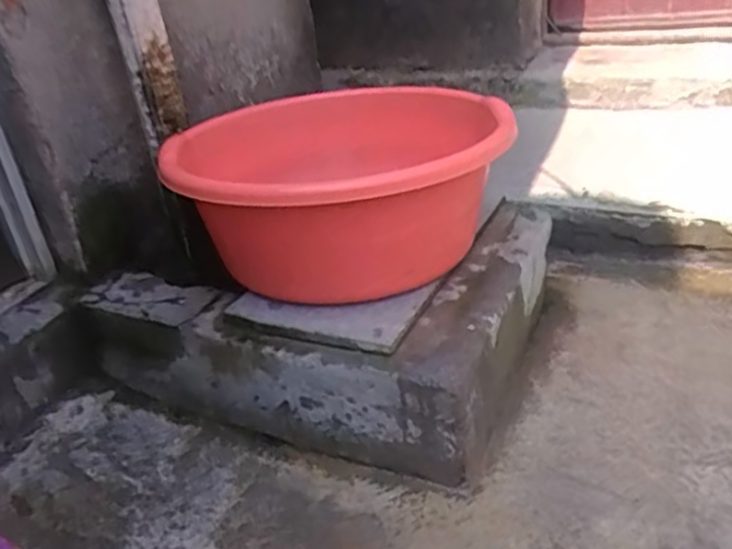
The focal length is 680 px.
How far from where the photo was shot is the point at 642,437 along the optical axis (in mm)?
1017

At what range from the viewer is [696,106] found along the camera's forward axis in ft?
5.932

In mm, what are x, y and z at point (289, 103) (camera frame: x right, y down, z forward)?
(-149, -331, 1315)

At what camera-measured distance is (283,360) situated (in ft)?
3.288

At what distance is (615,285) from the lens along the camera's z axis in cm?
144.1

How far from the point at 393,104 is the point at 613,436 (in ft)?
2.426

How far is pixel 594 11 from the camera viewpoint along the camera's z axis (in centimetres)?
214.7

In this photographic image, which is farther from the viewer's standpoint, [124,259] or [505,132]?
[124,259]

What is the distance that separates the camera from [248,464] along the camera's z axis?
3.476 feet

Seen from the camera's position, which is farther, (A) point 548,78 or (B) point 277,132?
(A) point 548,78

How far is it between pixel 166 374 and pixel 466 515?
543mm

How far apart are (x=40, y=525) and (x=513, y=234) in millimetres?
895

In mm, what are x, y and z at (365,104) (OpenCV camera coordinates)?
(-1, -335, 1337)

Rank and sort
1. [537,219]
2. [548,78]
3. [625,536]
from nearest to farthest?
[625,536], [537,219], [548,78]

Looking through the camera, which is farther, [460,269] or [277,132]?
[277,132]

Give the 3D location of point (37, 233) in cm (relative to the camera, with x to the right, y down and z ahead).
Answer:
(-56.8, -7.1, 117.5)

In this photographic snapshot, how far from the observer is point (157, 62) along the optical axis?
1.148 metres

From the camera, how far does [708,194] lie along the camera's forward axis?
5.980 feet

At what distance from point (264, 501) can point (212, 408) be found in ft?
0.682

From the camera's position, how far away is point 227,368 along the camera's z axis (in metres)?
1.075

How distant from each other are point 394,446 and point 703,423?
474 millimetres

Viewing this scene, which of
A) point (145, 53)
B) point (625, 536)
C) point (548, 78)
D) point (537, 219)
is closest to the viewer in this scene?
point (625, 536)

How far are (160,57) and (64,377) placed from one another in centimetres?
56.3
